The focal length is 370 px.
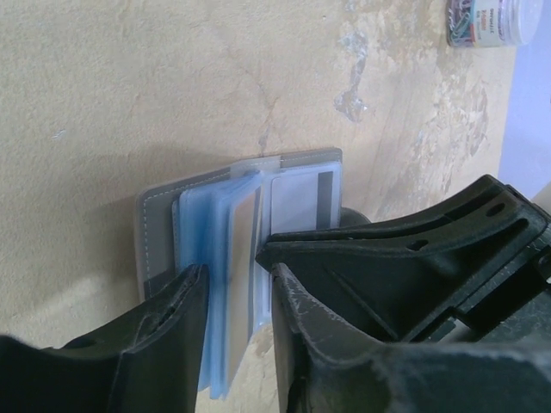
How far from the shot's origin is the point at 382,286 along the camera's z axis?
0.172 m

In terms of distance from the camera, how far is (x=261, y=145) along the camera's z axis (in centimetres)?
20.2

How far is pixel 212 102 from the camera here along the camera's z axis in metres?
0.174

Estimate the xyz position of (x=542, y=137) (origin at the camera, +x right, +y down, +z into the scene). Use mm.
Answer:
(348, -90, 494)

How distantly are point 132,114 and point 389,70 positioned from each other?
0.662ft

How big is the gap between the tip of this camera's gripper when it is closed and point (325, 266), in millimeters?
52

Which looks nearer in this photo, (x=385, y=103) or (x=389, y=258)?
(x=389, y=258)

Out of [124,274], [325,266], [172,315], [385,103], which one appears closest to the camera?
[172,315]

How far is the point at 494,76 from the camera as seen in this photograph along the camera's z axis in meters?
0.435

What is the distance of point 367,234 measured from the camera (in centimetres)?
19.0

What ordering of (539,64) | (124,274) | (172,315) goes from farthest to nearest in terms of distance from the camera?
1. (539,64)
2. (124,274)
3. (172,315)

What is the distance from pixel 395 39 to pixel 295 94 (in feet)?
0.375

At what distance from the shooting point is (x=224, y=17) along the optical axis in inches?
6.69

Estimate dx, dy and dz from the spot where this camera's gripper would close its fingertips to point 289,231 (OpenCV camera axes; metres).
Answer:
(0.023, -0.011, 0.077)

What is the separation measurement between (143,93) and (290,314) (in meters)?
0.110

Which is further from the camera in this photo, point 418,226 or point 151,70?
point 418,226

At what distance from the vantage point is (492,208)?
0.154m

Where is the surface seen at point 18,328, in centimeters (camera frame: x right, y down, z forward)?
(-9.7, 4.6, 13.3)

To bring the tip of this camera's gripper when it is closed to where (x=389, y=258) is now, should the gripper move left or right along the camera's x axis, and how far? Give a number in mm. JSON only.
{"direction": "right", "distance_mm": 66}

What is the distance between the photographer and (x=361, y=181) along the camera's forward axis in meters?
0.280

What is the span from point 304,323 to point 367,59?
21.8 centimetres

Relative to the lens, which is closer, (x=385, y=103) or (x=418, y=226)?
(x=418, y=226)

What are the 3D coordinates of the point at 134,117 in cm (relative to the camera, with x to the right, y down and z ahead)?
(-5.8, -3.7, 14.9)

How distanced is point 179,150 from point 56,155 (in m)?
0.051

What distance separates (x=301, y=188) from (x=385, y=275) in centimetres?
7.6

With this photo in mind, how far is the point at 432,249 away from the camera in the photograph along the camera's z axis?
0.155m

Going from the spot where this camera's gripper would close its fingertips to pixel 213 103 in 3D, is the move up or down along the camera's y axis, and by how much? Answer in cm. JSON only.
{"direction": "up", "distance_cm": 7.5}
